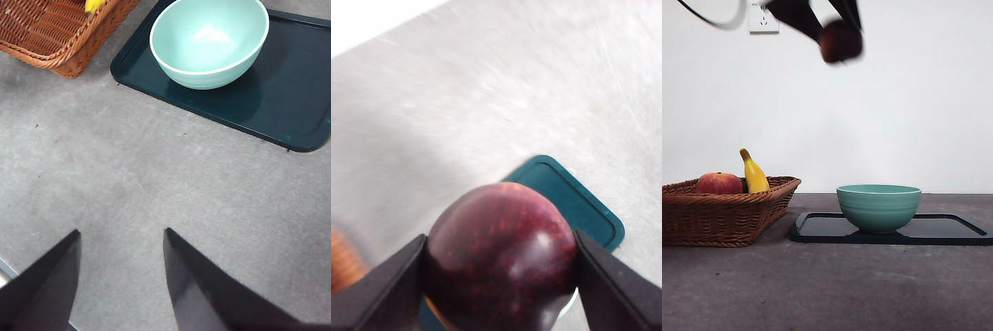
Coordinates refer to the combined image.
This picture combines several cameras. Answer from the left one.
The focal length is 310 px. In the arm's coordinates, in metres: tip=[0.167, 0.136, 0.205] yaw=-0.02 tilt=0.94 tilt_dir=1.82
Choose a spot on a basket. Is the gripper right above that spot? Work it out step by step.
Basket: at (53, 31)
Spot straight below the gripper: (189, 297)
Error right in the image ≈ -0.166 m
Error up in the image ≈ 0.382 m
Image right, in the arm's axes = (cos(yaw), sin(yaw)) = (cos(-0.02), sin(-0.02)) = (1.000, -0.020)
Image up, in the arm's axes = (-sin(yaw), cos(yaw)) = (0.020, 1.000)
Move = error right × image right + error up × image up = -0.166 × (1.000, -0.020) + 0.382 × (0.020, 1.000) = (-0.158, 0.385) m
Target = tip + move = (0.167, 0.136) + (-0.158, 0.385) = (0.009, 0.521) m
Distance to move = √((-0.158)² + 0.385²) = 0.416 m
Lined up (within 0.02 m)? 0.416 ≥ 0.02, so no
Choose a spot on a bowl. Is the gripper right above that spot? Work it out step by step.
Bowl: at (208, 44)
Spot straight below the gripper: (189, 297)
Error right in the image ≈ 0.053 m
Error up in the image ≈ 0.278 m
Image right, in the arm's axes = (cos(yaw), sin(yaw)) = (cos(-0.02), sin(-0.02)) = (1.000, -0.020)
Image up, in the arm's axes = (-sin(yaw), cos(yaw)) = (0.020, 1.000)
Move = error right × image right + error up × image up = 0.053 × (1.000, -0.020) + 0.278 × (0.020, 1.000) = (0.059, 0.277) m
Target = tip + move = (0.167, 0.136) + (0.059, 0.277) = (0.226, 0.413) m
Distance to move = √(0.059² + 0.277²) = 0.283 m
Lined up (within 0.02 m)? 0.283 ≥ 0.02, so no
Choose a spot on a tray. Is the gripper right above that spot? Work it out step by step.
Tray: at (281, 96)
Spot straight below the gripper: (189, 297)
Error right in the image ≈ 0.115 m
Error up in the image ≈ 0.191 m
Image right, in the arm's axes = (cos(yaw), sin(yaw)) = (cos(-0.02), sin(-0.02)) = (1.000, -0.020)
Image up, in the arm's axes = (-sin(yaw), cos(yaw)) = (0.020, 1.000)
Move = error right × image right + error up × image up = 0.115 × (1.000, -0.020) + 0.191 × (0.020, 1.000) = (0.119, 0.189) m
Target = tip + move = (0.167, 0.136) + (0.119, 0.189) = (0.286, 0.325) m
Distance to move = √(0.119² + 0.189²) = 0.223 m
Lined up (within 0.02 m)? 0.223 ≥ 0.02, so no
